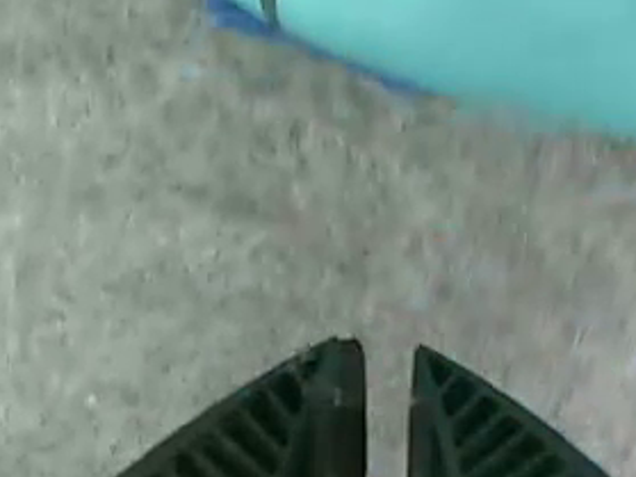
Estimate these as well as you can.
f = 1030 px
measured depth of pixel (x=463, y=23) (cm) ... 16.4
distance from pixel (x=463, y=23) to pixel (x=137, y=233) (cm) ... 10.8
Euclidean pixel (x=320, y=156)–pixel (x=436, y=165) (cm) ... 2.7
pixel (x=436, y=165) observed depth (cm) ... 23.5
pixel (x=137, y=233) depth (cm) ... 24.4
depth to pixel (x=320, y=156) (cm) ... 23.6
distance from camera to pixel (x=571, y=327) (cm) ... 24.4
